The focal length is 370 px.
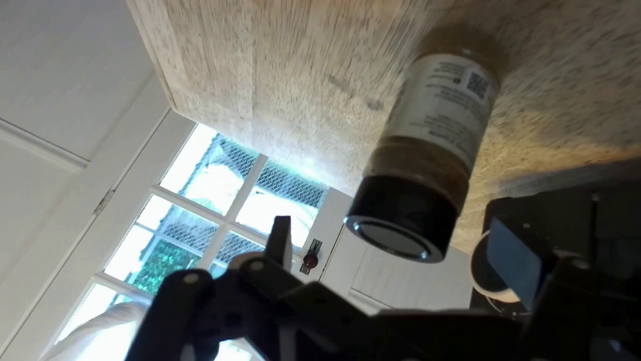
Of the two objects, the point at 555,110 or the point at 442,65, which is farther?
the point at 555,110

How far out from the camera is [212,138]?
186.5 cm

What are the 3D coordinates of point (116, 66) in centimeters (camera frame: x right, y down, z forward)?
(-96.4, -54.4, 171.8)

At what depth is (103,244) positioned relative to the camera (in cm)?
164.2

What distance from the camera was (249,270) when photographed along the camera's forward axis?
0.368 ft

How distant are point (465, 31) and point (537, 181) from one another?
0.133 metres

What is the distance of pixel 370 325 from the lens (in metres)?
0.081

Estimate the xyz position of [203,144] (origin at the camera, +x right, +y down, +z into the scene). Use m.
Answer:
(-0.603, -0.195, 1.846)

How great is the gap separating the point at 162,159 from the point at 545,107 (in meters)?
1.793

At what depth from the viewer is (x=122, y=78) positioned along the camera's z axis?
1.721 metres

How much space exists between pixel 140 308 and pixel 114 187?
718 millimetres

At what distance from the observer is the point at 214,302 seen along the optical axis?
4.27 inches

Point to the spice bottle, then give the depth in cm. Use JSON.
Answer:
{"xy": [436, 111], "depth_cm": 15.4}

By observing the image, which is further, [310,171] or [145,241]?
[145,241]

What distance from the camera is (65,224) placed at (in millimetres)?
1604

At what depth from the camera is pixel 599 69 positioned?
0.161 meters

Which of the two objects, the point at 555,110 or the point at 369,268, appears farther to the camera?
the point at 369,268

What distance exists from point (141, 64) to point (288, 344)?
1.964 m
